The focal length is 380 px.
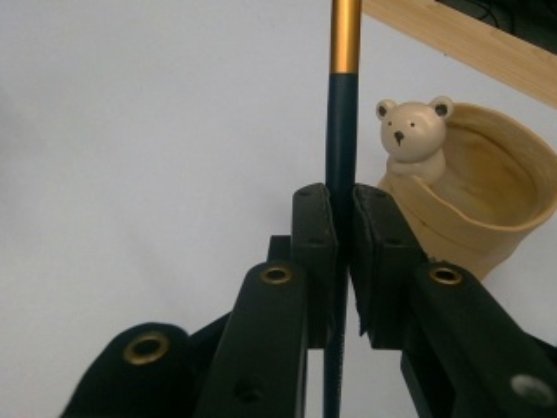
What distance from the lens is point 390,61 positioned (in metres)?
0.325

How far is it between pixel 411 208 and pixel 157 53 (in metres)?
0.288

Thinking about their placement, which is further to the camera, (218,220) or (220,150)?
(220,150)

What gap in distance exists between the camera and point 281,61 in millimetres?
336

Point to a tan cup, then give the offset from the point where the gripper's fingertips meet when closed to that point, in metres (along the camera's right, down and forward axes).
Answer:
(498, 204), offset (0.109, -0.009, 0.097)

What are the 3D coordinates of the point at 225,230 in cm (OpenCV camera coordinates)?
(-3.4, 1.4, 25.1)

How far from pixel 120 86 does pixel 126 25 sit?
0.089 metres

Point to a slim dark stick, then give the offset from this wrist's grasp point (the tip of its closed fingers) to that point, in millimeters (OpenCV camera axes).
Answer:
(342, 148), offset (-4, -20, -28)

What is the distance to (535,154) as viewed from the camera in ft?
0.569

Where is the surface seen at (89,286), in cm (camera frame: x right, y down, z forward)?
(-11.4, 4.7, 23.8)

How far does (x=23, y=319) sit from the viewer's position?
23.1cm

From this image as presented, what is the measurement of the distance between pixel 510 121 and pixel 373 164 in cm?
10.3

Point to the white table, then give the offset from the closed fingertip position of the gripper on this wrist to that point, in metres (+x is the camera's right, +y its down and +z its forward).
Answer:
(115, 131), offset (-0.144, -0.067, 0.195)

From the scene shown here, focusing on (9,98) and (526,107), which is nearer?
(526,107)

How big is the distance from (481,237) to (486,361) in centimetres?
12.4

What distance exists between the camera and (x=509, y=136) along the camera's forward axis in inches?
7.18

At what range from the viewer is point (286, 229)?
0.809 ft

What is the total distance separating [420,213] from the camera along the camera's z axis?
171 millimetres

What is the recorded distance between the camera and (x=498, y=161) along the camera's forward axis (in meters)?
0.196
